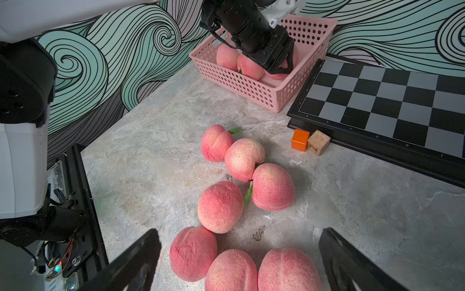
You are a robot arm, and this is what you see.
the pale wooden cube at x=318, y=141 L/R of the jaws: Right.
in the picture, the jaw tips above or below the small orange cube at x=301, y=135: Below.
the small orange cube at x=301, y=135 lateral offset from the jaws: Right 12.6 cm.
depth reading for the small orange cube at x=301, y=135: 32.6 cm.
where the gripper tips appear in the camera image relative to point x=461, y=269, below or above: Above.
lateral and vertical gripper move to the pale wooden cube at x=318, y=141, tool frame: Right 15.3 cm, then down 4.6 cm.
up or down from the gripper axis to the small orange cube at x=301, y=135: Down.
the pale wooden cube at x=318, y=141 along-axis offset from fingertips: 21.9 cm.
